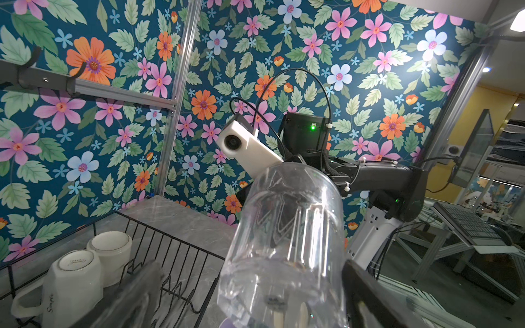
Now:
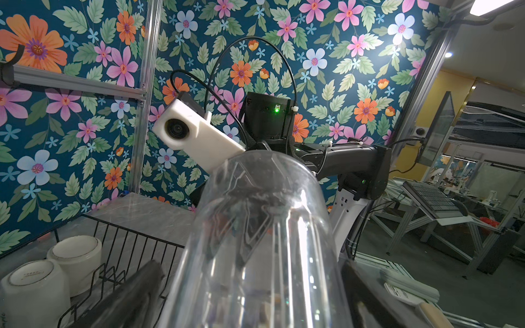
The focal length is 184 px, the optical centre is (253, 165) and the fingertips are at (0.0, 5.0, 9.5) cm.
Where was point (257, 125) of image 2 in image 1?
[294, 140]
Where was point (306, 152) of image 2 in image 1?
[340, 164]
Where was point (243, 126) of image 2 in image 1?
[282, 141]
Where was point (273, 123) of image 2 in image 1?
[309, 138]
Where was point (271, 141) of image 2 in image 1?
[307, 154]
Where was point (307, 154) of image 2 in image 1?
[341, 166]
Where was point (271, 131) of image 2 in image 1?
[307, 145]
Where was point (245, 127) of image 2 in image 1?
[284, 142]
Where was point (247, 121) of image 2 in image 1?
[286, 137]
